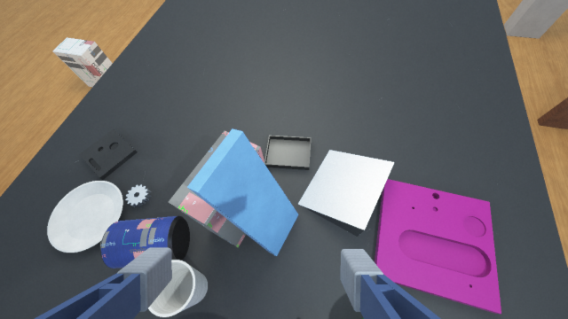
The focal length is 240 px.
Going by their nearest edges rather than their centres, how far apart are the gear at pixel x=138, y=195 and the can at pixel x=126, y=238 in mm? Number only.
41
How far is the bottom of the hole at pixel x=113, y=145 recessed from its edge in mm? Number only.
5
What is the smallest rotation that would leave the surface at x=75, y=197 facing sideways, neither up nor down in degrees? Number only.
62
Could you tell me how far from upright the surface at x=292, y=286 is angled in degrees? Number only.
90
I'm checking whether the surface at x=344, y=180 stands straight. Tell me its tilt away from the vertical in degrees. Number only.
66
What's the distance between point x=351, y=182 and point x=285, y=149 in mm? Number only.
153
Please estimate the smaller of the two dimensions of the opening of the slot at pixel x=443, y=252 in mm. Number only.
48
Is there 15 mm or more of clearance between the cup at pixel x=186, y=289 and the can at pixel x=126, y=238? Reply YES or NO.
NO.
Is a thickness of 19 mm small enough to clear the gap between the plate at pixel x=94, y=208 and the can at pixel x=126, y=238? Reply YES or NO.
YES.
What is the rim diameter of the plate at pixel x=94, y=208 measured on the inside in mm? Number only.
129
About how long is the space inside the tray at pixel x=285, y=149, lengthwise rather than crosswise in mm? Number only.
86
